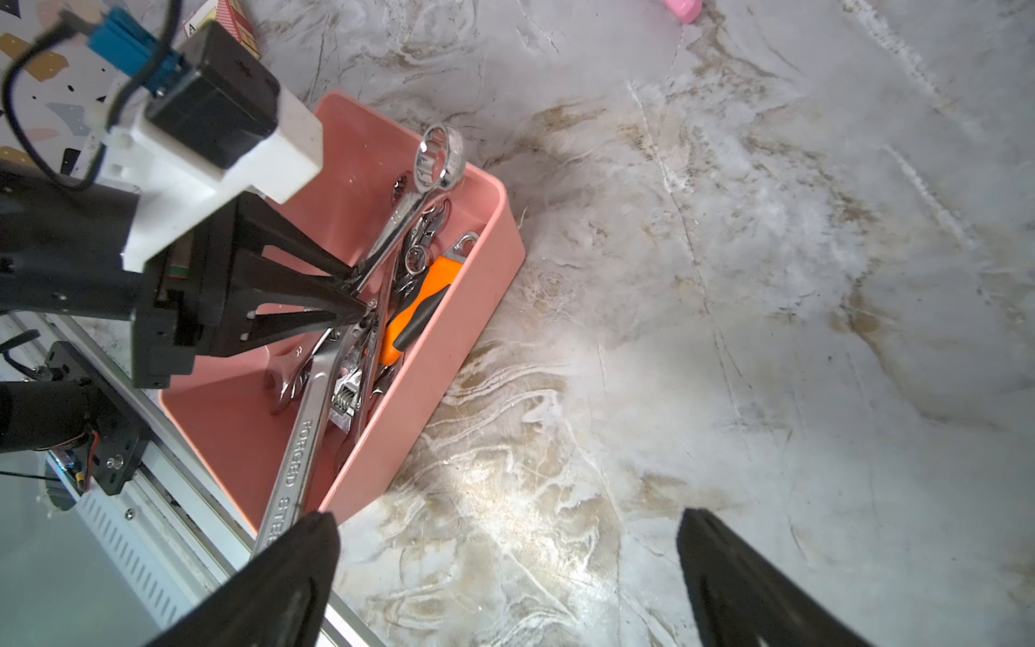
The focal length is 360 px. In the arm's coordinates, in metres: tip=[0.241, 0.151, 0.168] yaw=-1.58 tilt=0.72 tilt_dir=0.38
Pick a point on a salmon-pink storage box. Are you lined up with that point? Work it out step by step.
Salmon-pink storage box: pixel (213, 400)
Where the gripper would land, going straight down: (585, 451)
Offset right in the picture ≈ -0.260 m
Offset up in the picture ≈ 0.028 m
Picture right, in the arm's axes = (cos(yaw), sin(yaw)) = (cos(-1.58), sin(-1.58)) = (-0.009, -1.000)
Picture up, in the arm's axes = (-sin(yaw), cos(yaw)) = (1.000, -0.009)
Move = offset right × picture right + offset up × picture up = -0.260 × (-0.009, -1.000) + 0.028 × (1.000, -0.009) = (0.030, 0.260) m
New position = tip + move = (0.241, 0.151) + (0.030, 0.260) = (0.271, 0.411) m
Distance to move = √(0.030² + 0.260²) = 0.262 m
Lined up (within 0.02 m)? 0.262 ≥ 0.02, so no
